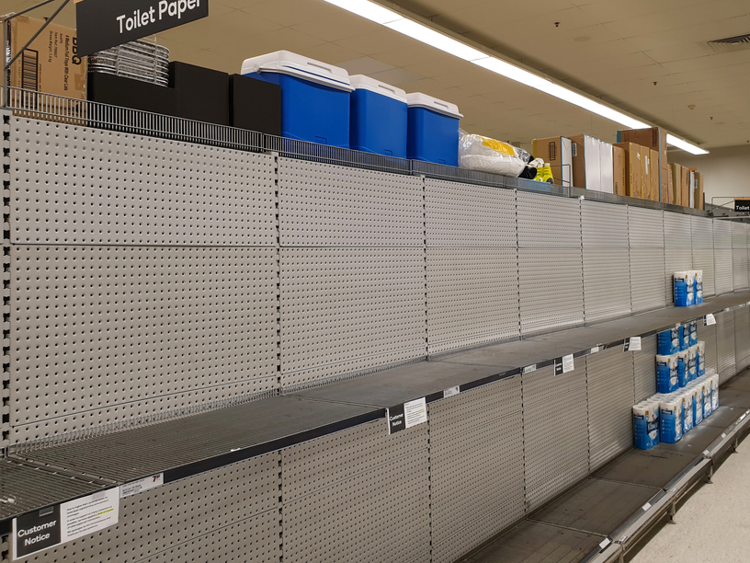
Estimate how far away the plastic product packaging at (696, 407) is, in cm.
514.5
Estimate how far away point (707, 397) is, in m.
5.39
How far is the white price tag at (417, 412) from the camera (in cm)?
206.6
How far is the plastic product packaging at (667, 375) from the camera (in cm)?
503.1
